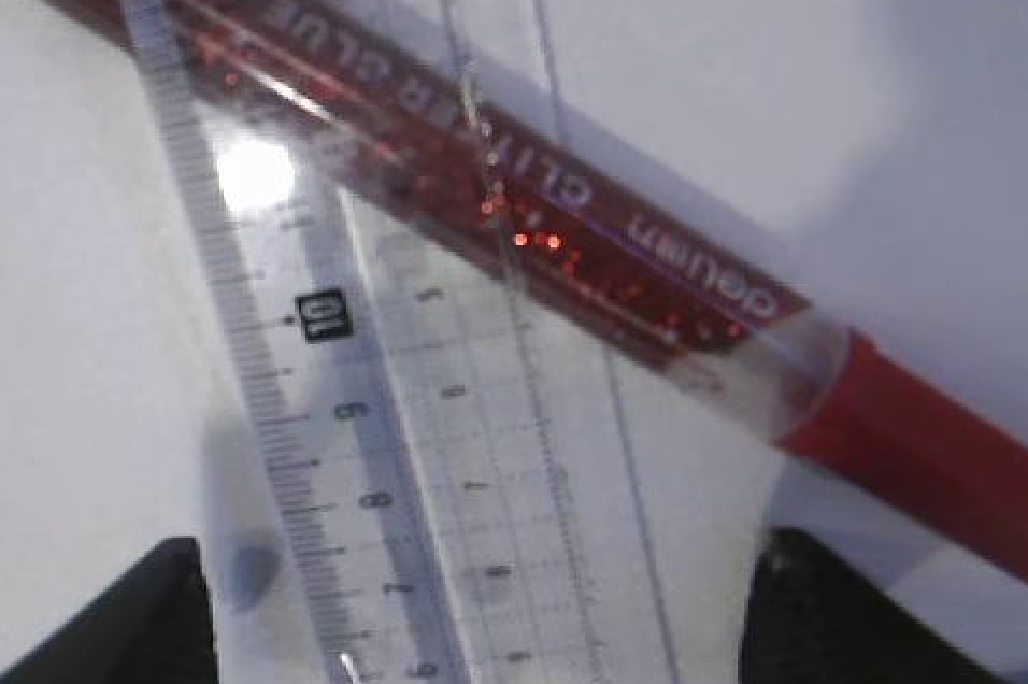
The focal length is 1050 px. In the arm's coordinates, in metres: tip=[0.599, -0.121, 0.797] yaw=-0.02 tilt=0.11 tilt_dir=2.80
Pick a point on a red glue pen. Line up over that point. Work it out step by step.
Red glue pen: at (274, 54)
Where the gripper would land: (476, 564)
Error right in the image ≈ -0.017 m
Error up in the image ≈ 0.058 m
Image right, in the arm's axes = (cos(yaw), sin(yaw)) = (cos(-0.02), sin(-0.02)) = (1.000, -0.020)
Image up, in the arm's axes = (-sin(yaw), cos(yaw)) = (0.020, 1.000)
Move = error right · image right + error up · image up = -0.017 · (1.000, -0.020) + 0.058 · (0.020, 1.000) = (-0.016, 0.058) m
New position = tip + move = (0.599, -0.121) + (-0.016, 0.058) = (0.583, -0.063) m
Distance to move = √((-0.016)² + 0.058²) = 0.060 m
Already lined up (within 0.02 m)? 0.060 ≥ 0.02, so no
